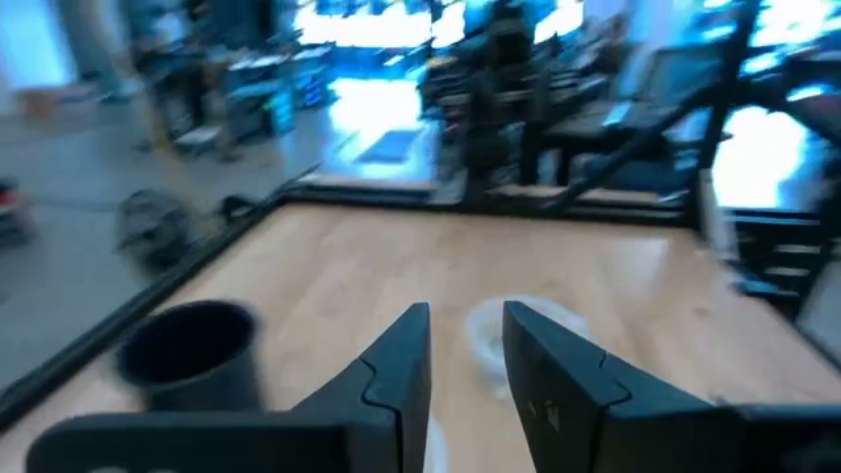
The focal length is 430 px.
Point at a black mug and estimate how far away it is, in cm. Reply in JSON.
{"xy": [185, 359], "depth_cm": 35.8}
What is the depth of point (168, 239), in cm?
179.9
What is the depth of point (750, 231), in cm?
72.6
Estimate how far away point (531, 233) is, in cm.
70.6
